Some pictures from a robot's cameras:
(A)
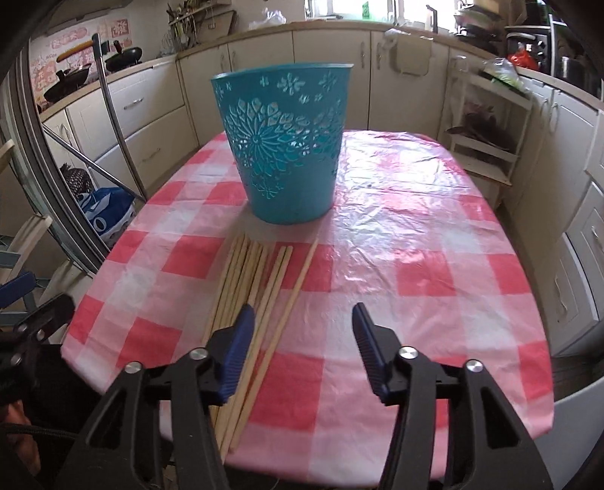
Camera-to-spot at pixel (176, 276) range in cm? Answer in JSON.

{"result_cm": 21.1}

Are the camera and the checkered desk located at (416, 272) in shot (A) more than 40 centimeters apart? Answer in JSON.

{"result": false}

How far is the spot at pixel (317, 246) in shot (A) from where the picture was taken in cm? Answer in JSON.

{"result_cm": 23.1}

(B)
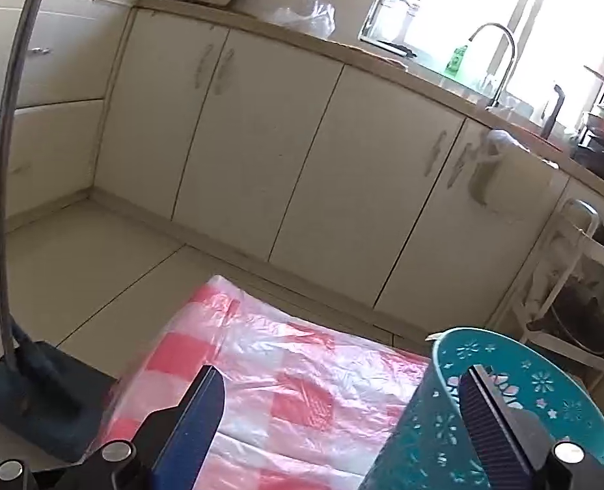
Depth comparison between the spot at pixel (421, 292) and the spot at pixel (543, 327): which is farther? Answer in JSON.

{"result": "spot at pixel (421, 292)"}

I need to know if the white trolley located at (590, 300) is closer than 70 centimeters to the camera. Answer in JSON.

{"result": false}

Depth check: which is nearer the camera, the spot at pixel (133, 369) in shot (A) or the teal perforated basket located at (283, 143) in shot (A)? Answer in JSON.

{"result": "spot at pixel (133, 369) in shot (A)"}

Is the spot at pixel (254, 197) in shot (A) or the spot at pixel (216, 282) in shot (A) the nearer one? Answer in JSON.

{"result": "spot at pixel (216, 282) in shot (A)"}

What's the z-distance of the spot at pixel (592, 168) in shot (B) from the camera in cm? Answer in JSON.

{"result_cm": 124.1}

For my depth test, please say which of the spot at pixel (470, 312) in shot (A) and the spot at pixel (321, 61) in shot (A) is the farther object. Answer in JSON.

{"result": "spot at pixel (321, 61) in shot (A)"}

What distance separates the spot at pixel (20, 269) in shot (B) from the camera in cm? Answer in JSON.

{"result_cm": 93.5}

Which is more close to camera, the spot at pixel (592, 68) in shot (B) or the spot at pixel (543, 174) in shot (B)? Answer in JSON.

{"result": "spot at pixel (543, 174) in shot (B)"}

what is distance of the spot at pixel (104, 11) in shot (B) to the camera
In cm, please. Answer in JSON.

{"result_cm": 96.2}

